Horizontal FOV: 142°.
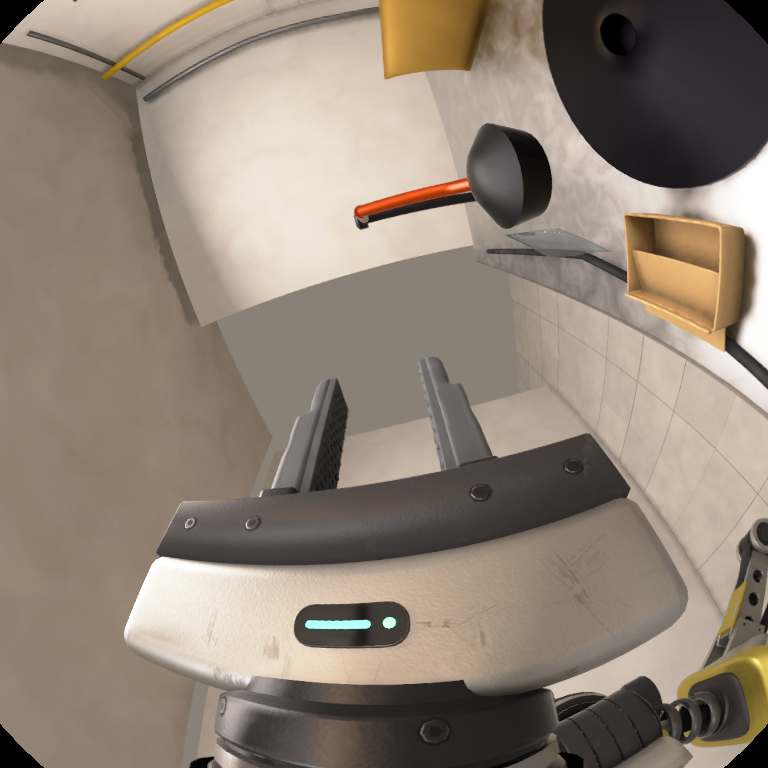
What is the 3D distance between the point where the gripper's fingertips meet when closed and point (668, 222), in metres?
0.391

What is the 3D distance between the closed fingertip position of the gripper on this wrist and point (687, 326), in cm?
35.9

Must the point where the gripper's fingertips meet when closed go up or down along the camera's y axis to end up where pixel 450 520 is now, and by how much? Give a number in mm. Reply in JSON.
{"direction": "down", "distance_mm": 24}

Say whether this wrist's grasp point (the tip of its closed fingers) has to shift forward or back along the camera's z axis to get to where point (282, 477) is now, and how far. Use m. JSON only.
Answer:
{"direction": "back", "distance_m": 0.060}

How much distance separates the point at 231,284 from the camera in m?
1.828

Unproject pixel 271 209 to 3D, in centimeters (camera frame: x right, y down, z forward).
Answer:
(-69.8, -108.3, 162.2)

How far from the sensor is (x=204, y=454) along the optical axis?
181.7cm

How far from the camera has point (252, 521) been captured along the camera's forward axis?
0.202 ft

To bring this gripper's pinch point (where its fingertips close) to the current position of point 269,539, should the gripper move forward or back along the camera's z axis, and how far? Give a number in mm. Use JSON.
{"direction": "back", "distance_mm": 96}

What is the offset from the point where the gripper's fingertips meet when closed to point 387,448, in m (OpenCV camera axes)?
(0.028, 0.496, 2.196)

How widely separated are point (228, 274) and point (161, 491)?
4.647ft

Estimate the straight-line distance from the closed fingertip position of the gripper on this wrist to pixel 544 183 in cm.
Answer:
25.1

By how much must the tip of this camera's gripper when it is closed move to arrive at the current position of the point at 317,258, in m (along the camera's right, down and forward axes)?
(-0.414, -0.784, 1.640)

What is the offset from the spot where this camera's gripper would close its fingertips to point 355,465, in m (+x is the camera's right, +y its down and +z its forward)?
(-0.213, 0.612, 2.114)

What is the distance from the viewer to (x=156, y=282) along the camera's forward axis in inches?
63.15

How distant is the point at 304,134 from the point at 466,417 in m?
2.070

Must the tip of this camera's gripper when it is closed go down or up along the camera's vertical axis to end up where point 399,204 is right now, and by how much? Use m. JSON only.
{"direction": "up", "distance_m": 0.240}

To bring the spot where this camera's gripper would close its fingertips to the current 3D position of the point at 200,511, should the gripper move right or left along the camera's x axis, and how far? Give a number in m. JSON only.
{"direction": "left", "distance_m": 0.048}

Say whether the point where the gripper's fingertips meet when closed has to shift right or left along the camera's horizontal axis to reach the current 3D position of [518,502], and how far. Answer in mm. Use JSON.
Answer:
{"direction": "right", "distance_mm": 26}

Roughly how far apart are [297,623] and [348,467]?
2318 millimetres
